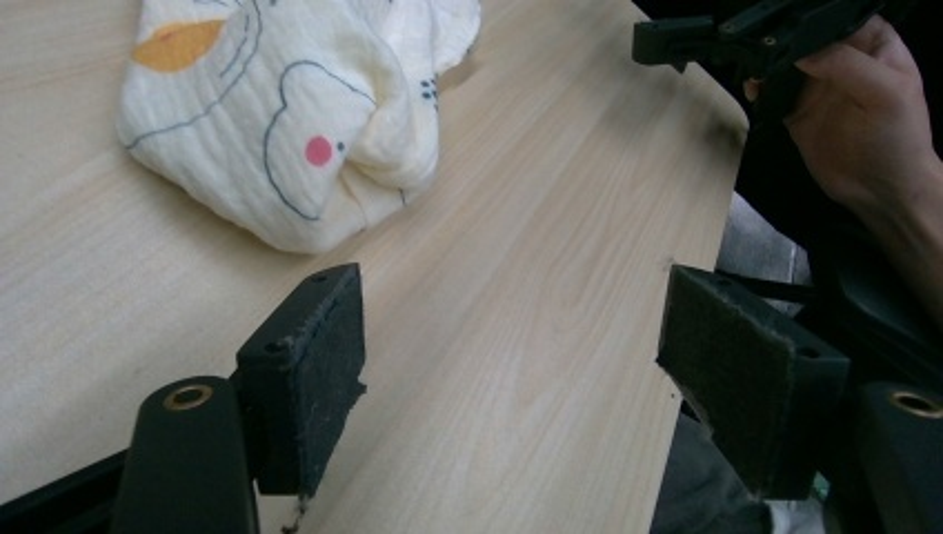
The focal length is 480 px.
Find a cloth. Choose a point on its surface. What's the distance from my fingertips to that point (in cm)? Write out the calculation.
Where the fingertips would meet: pixel (512, 299), depth ≈ 11.4 cm
Cloth: pixel (279, 114), depth ≈ 13.9 cm
Ahead = object depth - fingertip depth = 13.9 - 11.4 = 2.5 cm
Right of the fingertips ≈ -6.5 cm
Down from the fingertips ≈ -5.2 cm
Straight-line distance = √(ahead² + right² + down²) = √(2.5² + (-6.5)² + (-5.2)²) = 8.7 cm
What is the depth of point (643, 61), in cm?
27.8
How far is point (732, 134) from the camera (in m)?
0.379
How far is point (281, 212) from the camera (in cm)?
14.1
